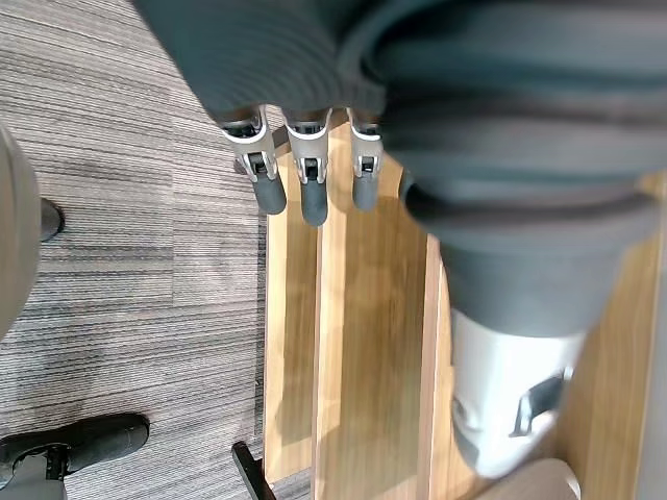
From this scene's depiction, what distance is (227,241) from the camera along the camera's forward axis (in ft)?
1.766

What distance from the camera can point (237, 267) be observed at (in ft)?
1.805

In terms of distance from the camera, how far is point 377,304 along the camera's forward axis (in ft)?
1.187

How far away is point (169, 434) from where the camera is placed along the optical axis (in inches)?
20.21

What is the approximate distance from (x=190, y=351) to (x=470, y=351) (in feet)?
1.815

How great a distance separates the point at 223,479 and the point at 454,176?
0.697 meters

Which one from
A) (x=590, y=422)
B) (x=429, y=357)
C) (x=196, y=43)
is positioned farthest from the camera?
(x=590, y=422)

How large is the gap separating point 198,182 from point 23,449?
0.435m

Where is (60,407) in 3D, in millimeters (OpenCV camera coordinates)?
(-401, 214, 443)

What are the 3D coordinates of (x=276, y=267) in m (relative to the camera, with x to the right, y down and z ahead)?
(-0.102, 0.014, 0.487)

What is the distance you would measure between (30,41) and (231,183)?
30.6cm

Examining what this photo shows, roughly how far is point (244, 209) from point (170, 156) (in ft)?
0.441

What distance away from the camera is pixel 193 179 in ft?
1.655

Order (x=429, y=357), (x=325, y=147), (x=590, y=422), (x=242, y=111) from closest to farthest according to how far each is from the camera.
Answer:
1. (x=242, y=111)
2. (x=325, y=147)
3. (x=429, y=357)
4. (x=590, y=422)

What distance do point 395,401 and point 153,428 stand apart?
1.302ft

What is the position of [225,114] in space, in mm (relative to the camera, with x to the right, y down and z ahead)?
(-35, -43, 93)

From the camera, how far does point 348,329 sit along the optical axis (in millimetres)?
346

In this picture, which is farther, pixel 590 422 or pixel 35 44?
pixel 35 44

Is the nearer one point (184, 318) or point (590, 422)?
point (590, 422)

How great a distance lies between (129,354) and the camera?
1.573 feet

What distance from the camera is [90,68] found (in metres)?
0.439

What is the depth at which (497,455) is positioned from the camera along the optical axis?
0.065 meters

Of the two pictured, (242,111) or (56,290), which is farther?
(56,290)
